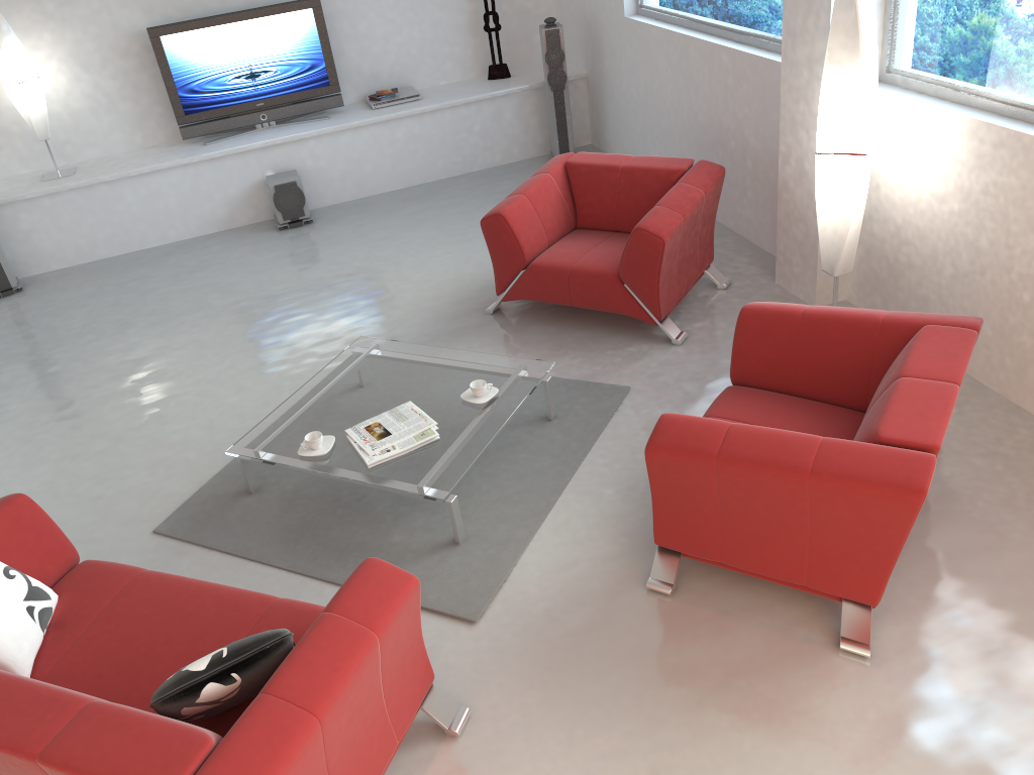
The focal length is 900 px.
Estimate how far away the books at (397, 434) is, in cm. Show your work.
Endpoints: (356, 449), (431, 417)
True size ~ 36.3 cm
Size in pixels = sqrt((431 - 356)**2 + (449 - 417)**2) = 82 px
Distance from the camera = focal length * true size / size in pixels = 900 * 36.3 / 82 = 398.4 cm
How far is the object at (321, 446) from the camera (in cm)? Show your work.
Endpoints: (300, 443), (334, 443)
True size ~ 15.1 cm
Size in pixels = 334 - 300 = 34 px
Distance from the camera = focal length * true size / size in pixels = 900 * 15.1 / 34 = 399.7 cm
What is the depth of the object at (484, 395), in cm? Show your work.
Endpoints: (488, 382), (471, 403)
True size ~ 12.5 cm
Size in pixels = sqrt((488 - 471)**2 + (403 - 382)**2) = 27 px
Distance from the camera = focal length * true size / size in pixels = 900 * 12.5 / 27 = 416.7 cm
